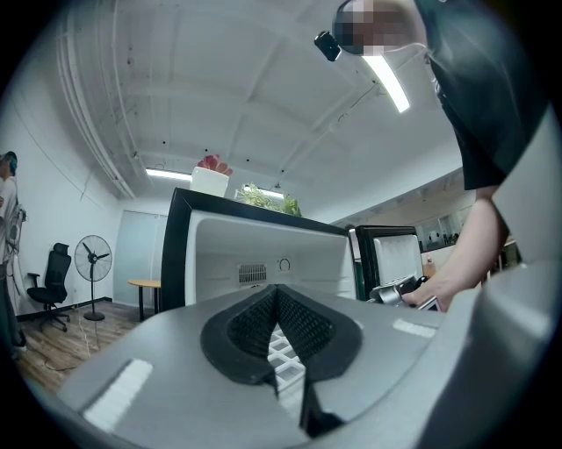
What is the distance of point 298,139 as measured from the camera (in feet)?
9.705

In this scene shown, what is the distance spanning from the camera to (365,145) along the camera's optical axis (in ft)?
9.556

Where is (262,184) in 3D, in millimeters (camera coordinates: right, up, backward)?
(-645, 1318, -4394)

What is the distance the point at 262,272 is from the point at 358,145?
3996mm

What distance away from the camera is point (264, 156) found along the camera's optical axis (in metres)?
3.410

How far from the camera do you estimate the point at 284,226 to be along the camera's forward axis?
206 millimetres

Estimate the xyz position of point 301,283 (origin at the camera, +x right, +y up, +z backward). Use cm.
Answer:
(7.4, -21.8, -44.6)

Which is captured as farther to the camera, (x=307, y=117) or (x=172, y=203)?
(x=307, y=117)

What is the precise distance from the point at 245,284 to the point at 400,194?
3.661 m

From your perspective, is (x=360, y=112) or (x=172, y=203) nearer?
(x=172, y=203)

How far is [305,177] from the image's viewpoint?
4.210m

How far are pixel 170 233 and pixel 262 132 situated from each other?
337.5 centimetres

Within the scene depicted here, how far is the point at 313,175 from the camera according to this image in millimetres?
4135

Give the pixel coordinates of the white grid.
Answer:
(283, 359)

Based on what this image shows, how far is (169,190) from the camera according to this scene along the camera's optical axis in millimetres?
3389

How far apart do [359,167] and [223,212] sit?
4161 mm

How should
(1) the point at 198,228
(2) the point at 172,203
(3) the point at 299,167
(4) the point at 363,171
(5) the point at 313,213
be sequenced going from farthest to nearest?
(5) the point at 313,213
(3) the point at 299,167
(4) the point at 363,171
(1) the point at 198,228
(2) the point at 172,203

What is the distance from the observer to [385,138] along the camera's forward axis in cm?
246.9
